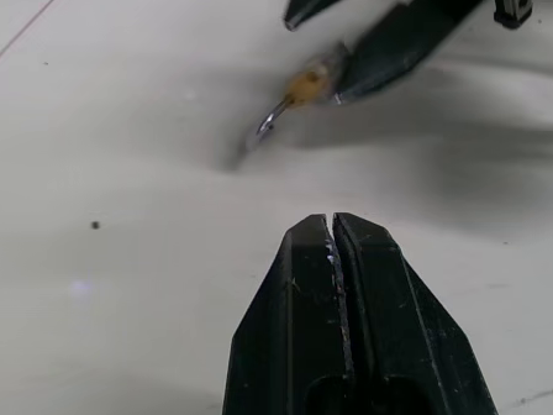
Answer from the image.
- the brass padlock at pixel [305, 89] depth (from camera): 171 mm.
- Euclidean distance the spot at [356, 226] to the brass padlock at pixel [305, 89]: 97 mm.
- Euclidean the spot at [347, 158]–the spot at [372, 40]: 44 mm.
